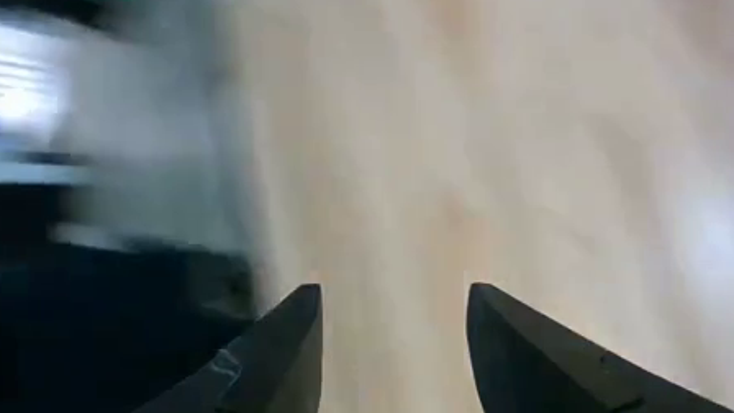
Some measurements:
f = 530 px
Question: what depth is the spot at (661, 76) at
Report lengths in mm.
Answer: about 265 millimetres

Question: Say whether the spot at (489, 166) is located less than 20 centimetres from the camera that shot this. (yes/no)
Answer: no

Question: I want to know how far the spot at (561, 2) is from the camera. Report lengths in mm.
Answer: about 304 millimetres

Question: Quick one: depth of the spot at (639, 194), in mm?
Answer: about 269 millimetres

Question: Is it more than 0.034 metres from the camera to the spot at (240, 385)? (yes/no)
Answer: yes

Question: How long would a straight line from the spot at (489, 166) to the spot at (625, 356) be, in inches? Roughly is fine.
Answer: about 5 inches

